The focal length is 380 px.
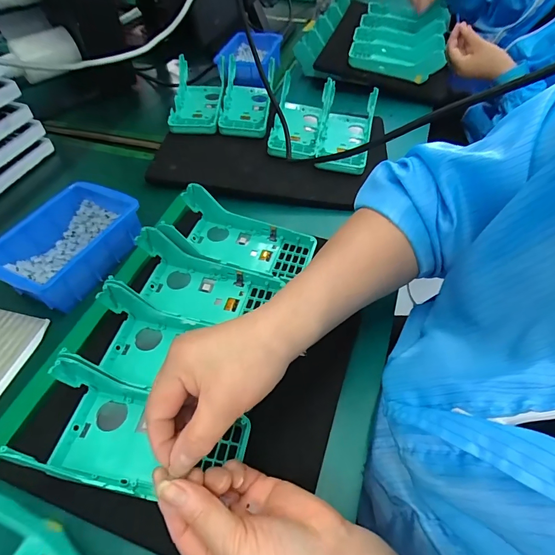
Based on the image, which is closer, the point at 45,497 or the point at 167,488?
the point at 167,488

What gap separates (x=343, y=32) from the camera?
0.80 metres

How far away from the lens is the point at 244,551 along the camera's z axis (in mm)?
211

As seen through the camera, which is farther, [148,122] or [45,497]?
[148,122]

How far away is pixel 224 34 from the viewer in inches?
28.32

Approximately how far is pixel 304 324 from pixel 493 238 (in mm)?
140

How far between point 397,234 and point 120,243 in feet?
0.98

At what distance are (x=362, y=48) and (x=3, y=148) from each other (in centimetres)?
64.8

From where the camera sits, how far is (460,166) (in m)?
0.28

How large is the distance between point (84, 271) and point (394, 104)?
1.921 ft

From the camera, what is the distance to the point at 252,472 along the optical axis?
27.4cm

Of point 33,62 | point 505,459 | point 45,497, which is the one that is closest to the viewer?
point 505,459

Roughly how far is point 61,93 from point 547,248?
31.69 inches

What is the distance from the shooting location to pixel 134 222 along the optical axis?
0.43 metres

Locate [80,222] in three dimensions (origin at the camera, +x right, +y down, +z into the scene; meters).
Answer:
(-0.241, -0.067, 0.460)

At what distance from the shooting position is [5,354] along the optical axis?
1.207 ft

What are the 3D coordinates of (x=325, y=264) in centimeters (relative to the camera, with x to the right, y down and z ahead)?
(3.7, -1.0, 28.9)

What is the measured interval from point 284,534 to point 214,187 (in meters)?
0.41

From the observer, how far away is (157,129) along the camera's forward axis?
0.83 m

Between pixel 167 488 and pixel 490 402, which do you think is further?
pixel 167 488

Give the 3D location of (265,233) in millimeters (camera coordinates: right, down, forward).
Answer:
(-15, -55, 467)

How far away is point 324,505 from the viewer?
24.3 cm

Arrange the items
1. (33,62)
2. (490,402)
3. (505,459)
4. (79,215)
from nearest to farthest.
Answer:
(505,459)
(490,402)
(79,215)
(33,62)
